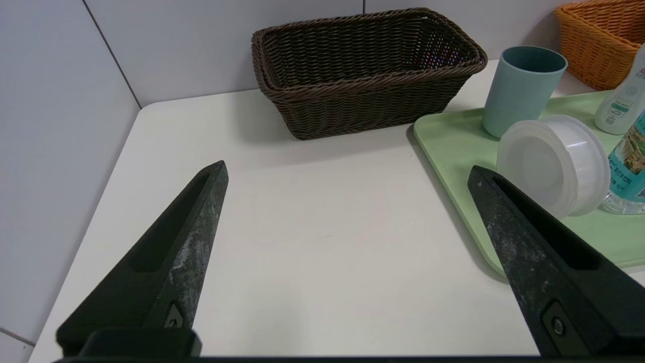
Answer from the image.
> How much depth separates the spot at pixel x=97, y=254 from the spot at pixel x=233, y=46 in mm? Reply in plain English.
Approximately 169 mm.
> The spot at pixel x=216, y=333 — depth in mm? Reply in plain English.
Around 288 mm.
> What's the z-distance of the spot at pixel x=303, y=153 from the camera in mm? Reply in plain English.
Somewhere near 452 mm.
